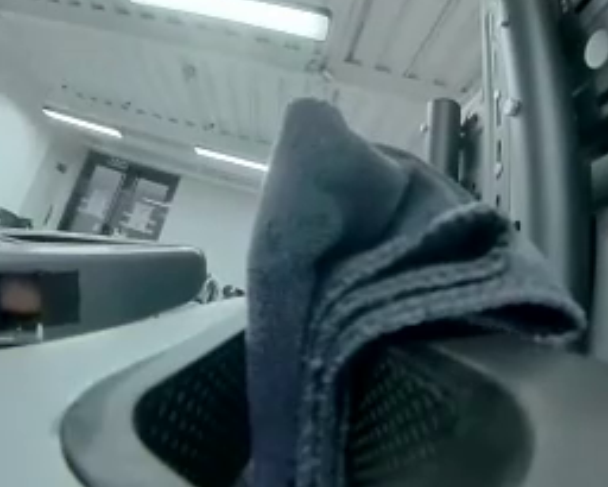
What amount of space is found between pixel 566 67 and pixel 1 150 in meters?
5.294

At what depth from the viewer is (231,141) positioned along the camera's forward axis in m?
4.288

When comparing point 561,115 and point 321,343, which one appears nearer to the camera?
point 321,343

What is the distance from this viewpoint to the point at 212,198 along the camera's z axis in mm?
5531

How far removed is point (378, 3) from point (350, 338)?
7.342 ft

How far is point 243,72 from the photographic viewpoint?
109.79 inches

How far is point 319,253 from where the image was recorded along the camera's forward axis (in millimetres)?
82

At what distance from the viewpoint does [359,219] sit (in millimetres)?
86

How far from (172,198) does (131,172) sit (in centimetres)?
77.5

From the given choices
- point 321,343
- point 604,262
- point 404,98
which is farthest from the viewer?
point 404,98

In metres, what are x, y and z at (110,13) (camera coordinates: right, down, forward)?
(-1.609, -1.759, 2.272)

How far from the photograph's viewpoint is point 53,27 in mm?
2577

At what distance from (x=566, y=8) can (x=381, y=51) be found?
2301 millimetres

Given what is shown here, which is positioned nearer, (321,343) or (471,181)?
(321,343)

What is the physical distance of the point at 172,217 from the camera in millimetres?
5423

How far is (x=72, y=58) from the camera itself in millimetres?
3073

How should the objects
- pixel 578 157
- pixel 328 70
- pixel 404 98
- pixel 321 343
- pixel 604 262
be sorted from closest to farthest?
pixel 321 343 → pixel 578 157 → pixel 604 262 → pixel 328 70 → pixel 404 98

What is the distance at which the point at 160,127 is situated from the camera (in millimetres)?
4158

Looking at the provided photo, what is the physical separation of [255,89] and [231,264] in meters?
3.113

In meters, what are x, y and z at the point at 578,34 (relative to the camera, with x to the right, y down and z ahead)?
(0.220, -0.147, 0.208)

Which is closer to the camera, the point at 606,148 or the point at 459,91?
the point at 606,148

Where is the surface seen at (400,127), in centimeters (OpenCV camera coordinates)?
(91.9, -106.0, 319.5)

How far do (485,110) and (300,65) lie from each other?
2.325 meters
